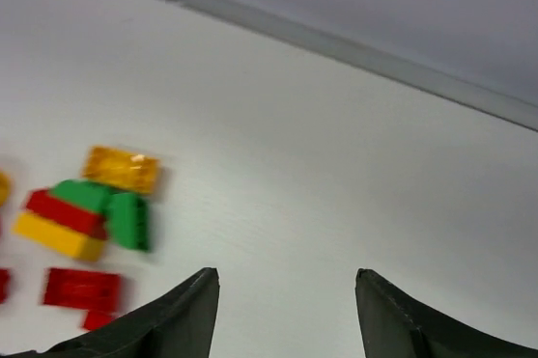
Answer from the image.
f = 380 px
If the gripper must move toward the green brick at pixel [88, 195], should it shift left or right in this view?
Left
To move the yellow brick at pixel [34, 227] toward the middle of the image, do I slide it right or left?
Right
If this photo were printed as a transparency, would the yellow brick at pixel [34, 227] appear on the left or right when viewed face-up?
Left
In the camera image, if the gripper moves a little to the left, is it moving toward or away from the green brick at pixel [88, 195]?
Toward
